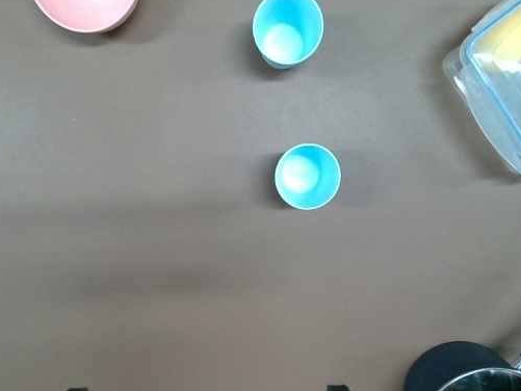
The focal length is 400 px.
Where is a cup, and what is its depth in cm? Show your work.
Location: (288, 22)
Endpoints: (253, 31), (322, 31)
Apparent size = 322 - 253 = 69 px
Actual size ≈ 8.2 cm
Depth = focal length × actual size / apparent size = 400 × 8.2 / 69 = 47.5 cm
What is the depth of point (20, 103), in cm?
54.7
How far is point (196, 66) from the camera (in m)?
0.53
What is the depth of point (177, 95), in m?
0.54
